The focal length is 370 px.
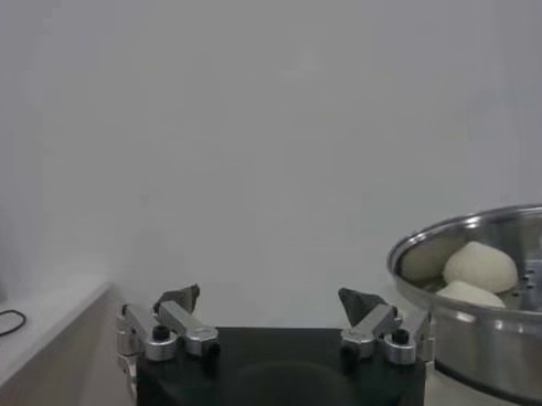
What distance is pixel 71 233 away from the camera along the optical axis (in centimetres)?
68.3

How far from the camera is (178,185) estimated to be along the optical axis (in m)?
0.68

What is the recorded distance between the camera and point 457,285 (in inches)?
14.56

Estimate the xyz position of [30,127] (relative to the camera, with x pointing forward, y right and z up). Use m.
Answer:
(0.661, -0.451, 0.141)

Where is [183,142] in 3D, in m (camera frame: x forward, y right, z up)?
(0.673, -0.163, 0.111)

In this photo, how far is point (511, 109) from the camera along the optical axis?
69.0 centimetres

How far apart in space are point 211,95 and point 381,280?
47.5 cm

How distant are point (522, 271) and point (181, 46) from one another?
0.63 metres

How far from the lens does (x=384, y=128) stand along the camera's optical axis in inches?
26.93

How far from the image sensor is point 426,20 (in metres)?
0.67

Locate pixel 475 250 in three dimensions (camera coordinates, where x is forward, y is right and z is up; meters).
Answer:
(0.451, 0.248, -0.059)

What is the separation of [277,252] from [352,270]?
0.15 m

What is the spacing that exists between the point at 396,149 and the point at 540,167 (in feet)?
0.90

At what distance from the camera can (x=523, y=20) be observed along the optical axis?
0.68 meters

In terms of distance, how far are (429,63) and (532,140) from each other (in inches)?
9.53

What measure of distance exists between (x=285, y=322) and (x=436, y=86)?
525mm

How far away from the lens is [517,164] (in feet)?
2.29

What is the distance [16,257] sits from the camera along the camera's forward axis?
26.95 inches
